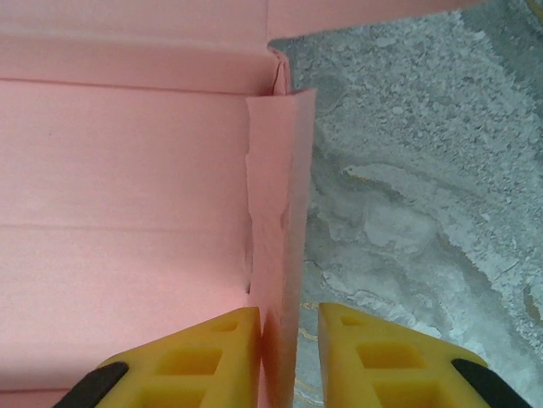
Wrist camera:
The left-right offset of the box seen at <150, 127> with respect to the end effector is 4.0 cm to the left.
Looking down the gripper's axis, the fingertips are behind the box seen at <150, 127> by 3.3 cm.
